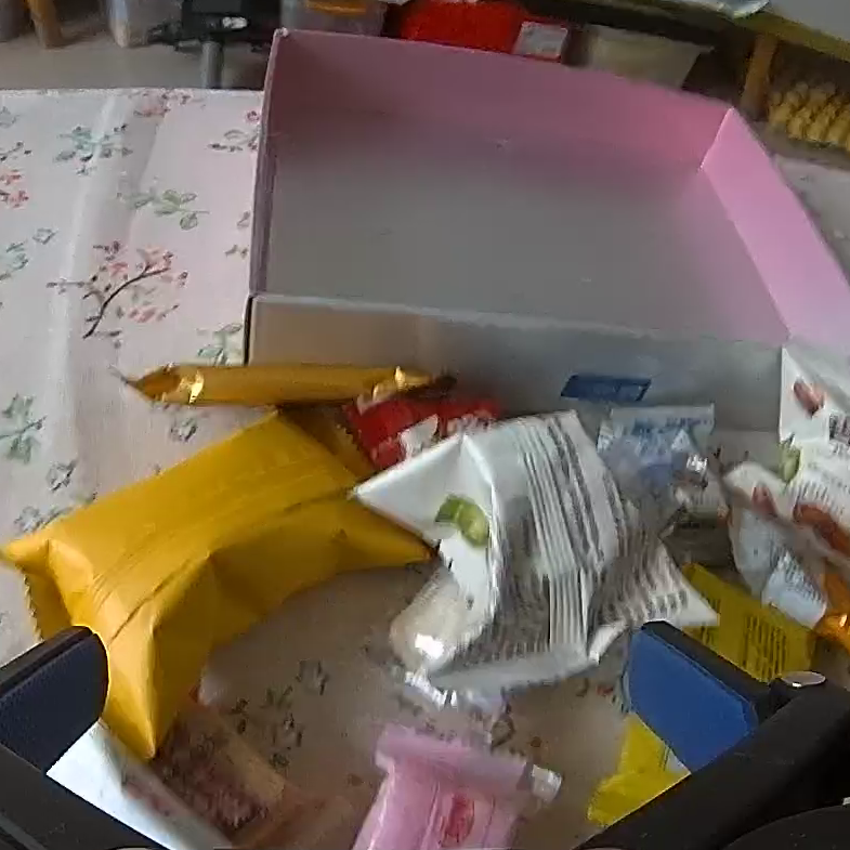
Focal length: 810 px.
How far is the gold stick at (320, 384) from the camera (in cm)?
23.0
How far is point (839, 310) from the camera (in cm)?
30.0
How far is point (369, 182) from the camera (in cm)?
34.5
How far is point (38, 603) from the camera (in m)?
0.183
